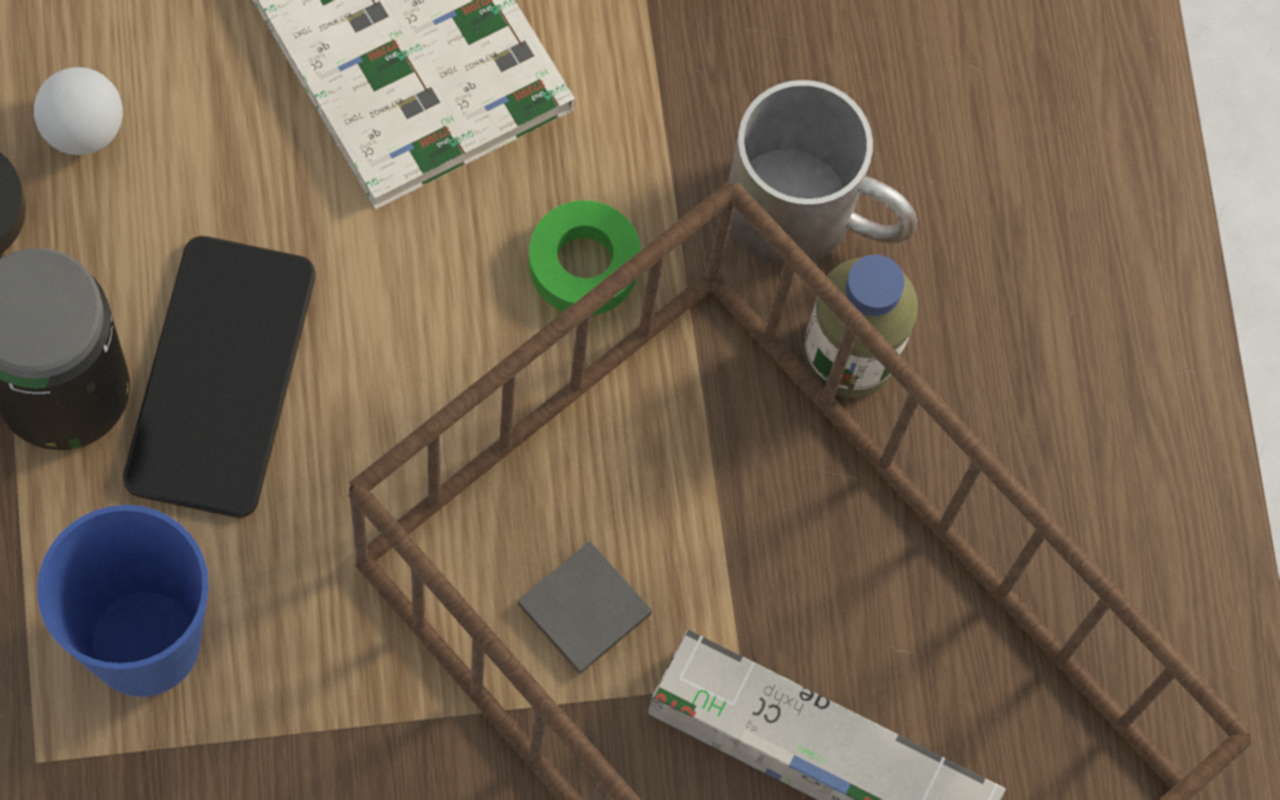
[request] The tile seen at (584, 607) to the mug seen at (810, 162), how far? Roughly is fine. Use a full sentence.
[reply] The direct distance between the tile seen at (584, 607) and the mug seen at (810, 162) works out to 0.3 m.
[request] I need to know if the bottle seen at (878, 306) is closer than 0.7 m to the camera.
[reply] No.
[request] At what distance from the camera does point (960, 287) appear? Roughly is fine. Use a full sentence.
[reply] The estimated depth of point (960, 287) from the camera is 1.7 m.
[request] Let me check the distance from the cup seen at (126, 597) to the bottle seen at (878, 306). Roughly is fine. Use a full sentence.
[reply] The cup seen at (126, 597) and the bottle seen at (878, 306) are 0.4 m apart.
